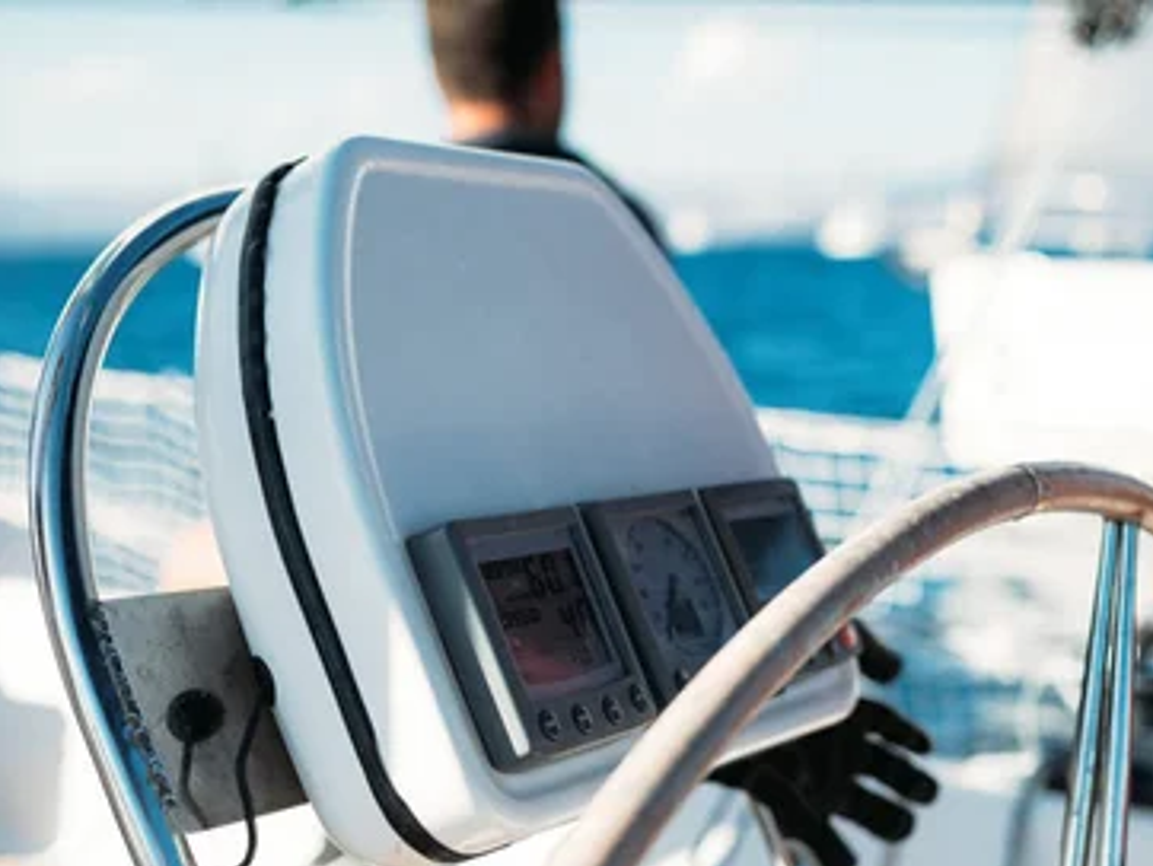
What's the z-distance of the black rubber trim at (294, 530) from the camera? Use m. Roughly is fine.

around 1.37 m

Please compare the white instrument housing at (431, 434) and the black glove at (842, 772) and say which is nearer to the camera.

the white instrument housing

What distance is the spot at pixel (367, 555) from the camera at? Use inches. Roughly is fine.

around 53 in

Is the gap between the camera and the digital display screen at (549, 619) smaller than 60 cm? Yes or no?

no

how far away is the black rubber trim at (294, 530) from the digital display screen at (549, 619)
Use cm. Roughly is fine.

around 13 cm

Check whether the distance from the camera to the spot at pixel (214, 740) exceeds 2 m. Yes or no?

no

